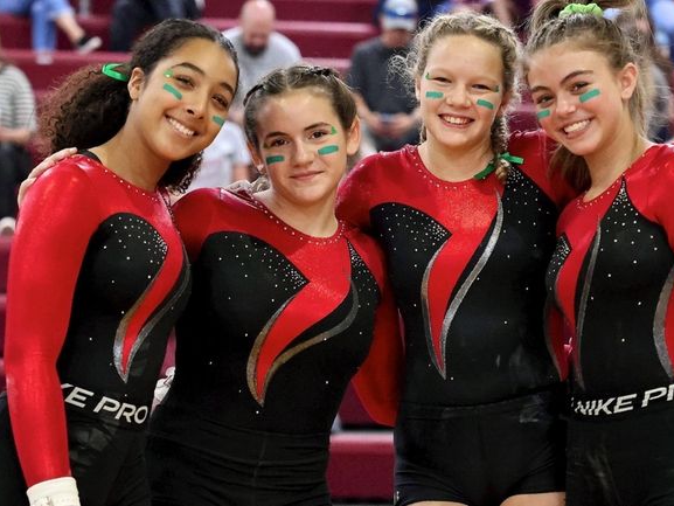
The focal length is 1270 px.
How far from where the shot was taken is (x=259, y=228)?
2994 mm

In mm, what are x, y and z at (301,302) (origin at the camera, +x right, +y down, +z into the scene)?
(-80, 112, 2915)

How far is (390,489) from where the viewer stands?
525cm

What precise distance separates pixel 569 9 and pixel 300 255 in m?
0.86

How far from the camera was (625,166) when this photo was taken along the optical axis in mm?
2859

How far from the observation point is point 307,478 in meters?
2.89

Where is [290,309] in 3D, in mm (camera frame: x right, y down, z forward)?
(-107, 128, 2908)

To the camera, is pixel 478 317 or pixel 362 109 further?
pixel 362 109

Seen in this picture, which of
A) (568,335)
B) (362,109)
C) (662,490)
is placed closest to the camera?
(662,490)

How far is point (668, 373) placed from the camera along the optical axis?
274cm

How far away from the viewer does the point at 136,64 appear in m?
2.92

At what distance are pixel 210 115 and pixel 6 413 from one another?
2.59 feet

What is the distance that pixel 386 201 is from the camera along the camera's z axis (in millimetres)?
3137

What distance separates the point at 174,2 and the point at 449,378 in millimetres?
5000

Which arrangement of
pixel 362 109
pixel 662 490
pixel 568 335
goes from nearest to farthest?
pixel 662 490 → pixel 568 335 → pixel 362 109

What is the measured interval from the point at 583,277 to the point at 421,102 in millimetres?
640

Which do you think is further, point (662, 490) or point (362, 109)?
point (362, 109)

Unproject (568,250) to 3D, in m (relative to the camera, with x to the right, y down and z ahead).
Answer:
(0.52, -0.01, 2.87)

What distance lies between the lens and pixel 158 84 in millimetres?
2834

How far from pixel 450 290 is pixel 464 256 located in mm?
87

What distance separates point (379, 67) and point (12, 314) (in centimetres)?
481

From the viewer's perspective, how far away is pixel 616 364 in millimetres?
2766
